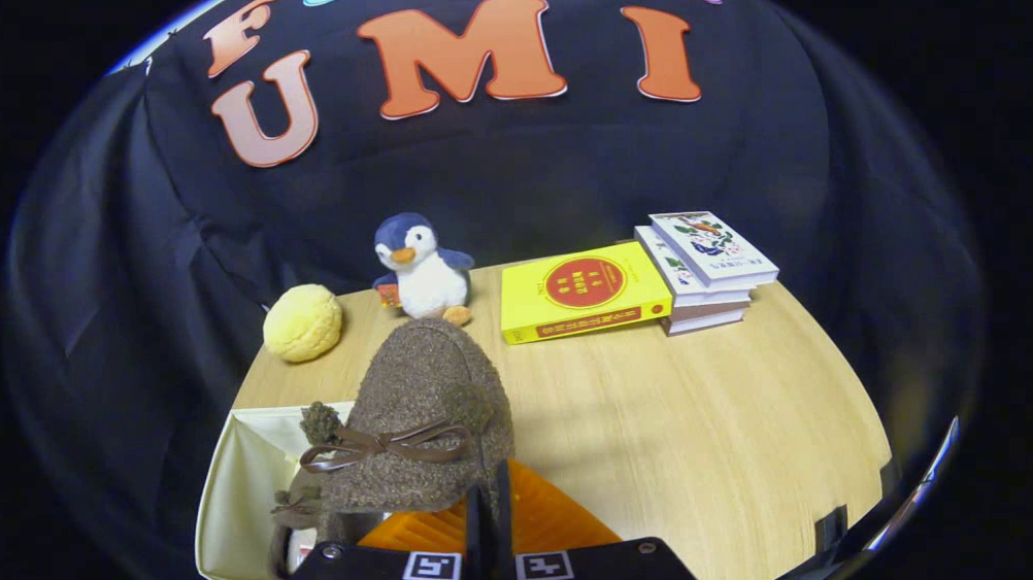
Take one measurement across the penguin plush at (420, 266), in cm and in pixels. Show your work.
Actual size: about 14.6 cm
Edge pixels: (382, 264), (470, 270)
Size in pixels = sqrt((470 - 382)^2 + (270 - 264)^2) = 88 px
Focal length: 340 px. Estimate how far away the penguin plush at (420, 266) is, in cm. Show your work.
Distance = focal length * actual size / size in pixels = 340 * 14.6 / 88 = 56.4 cm
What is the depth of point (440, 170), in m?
0.615
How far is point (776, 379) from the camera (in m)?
0.359
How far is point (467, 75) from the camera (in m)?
0.446
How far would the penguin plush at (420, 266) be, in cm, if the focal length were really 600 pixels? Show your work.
Distance = focal length * actual size / size in pixels = 600 * 14.6 / 88 = 99.5 cm
